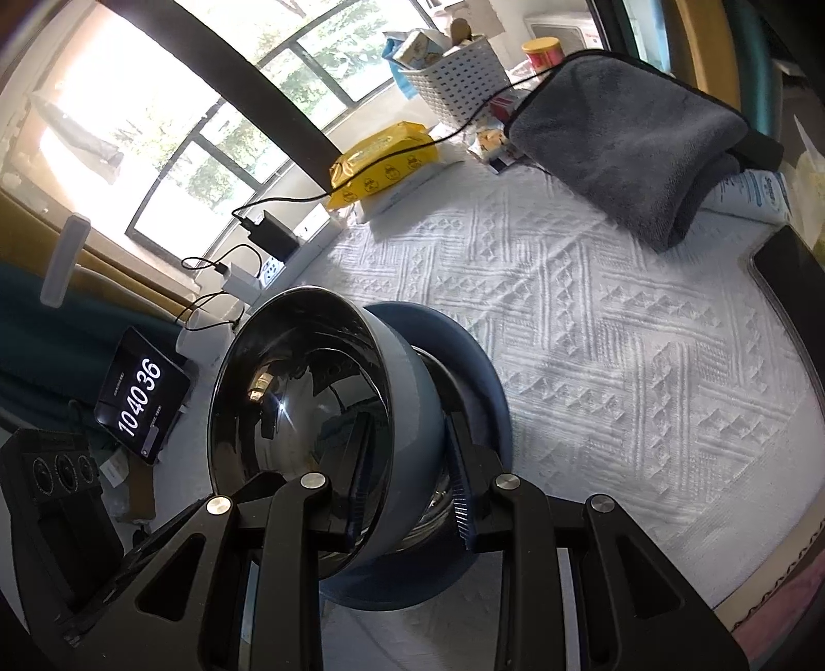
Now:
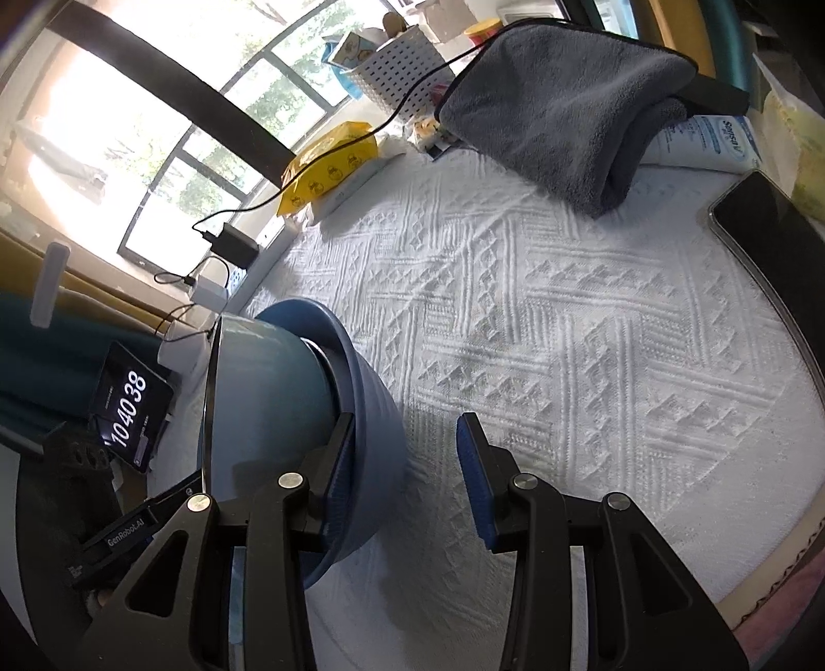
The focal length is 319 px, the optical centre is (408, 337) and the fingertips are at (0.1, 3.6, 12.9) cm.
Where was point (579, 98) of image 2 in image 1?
[649, 139]
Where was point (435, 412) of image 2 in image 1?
[518, 419]
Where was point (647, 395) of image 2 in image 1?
[699, 409]
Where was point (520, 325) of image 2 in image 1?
[597, 344]
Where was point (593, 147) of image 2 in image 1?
[667, 192]
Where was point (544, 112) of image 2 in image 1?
[613, 144]
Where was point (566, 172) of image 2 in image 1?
[638, 208]
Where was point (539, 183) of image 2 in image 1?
[609, 212]
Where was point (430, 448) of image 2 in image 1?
[512, 454]
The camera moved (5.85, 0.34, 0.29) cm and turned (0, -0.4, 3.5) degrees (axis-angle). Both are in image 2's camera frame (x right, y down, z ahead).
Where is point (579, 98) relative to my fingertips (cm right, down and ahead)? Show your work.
Same point in image 1: (649, 139)
Lens distortion: too large to triangulate
Depth ≈ 15.2 cm
Right of the camera ≈ 12.1 cm
Down from the camera ≈ -16.8 cm
Offset = (right, down, depth) - fingertips = (12.1, -16.8, 15.2) - (0.1, 3.6, 12.9) = (12.0, -20.4, 2.3) cm
Between the fingers? no
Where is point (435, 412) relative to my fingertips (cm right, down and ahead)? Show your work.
Same point in image 1: (518, 419)
Lens distortion: too large to triangulate
Depth ≈ 18.7 cm
Right of the camera ≈ 1.7 cm
Down from the camera ≈ 4.5 cm
Offset = (right, down, depth) - fingertips = (1.7, 4.5, 18.7) - (0.1, 3.6, 12.9) = (1.6, 0.9, 5.8) cm
Between the fingers? no
